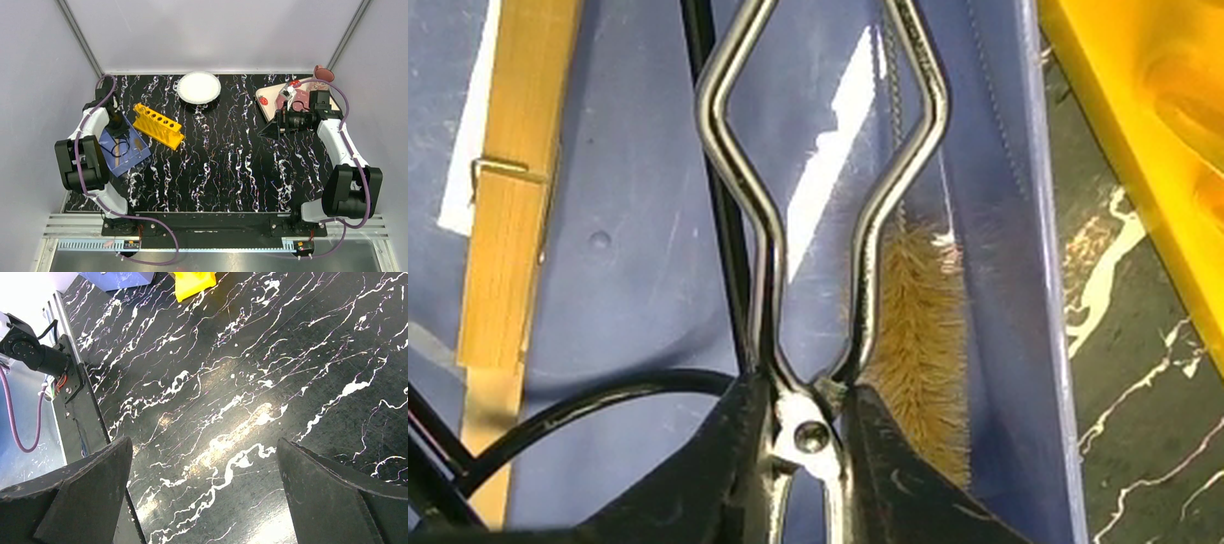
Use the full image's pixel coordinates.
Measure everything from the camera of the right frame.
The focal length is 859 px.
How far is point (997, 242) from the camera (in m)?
0.171
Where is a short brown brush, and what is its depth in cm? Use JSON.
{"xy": [922, 356], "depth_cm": 20.0}
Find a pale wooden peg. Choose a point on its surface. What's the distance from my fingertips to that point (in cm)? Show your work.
Where the fingertips would meet: at (815, 397), depth ~ 14.9 cm
Pale wooden peg: at (521, 191), depth ~ 17.4 cm
Forward = object depth - fingertip depth = 17.4 - 14.9 = 2.5 cm
Right of the fingertips ~ -6.0 cm
Down from the fingertips ~ -3.9 cm
Distance = sqrt(forward**2 + right**2 + down**2) = sqrt(2.5**2 + (-6.0)**2 + (-3.9)**2) = 7.6 cm
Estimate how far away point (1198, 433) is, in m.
0.253
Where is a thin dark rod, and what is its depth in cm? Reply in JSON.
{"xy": [689, 16], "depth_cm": 16.8}
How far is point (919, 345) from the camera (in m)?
0.199
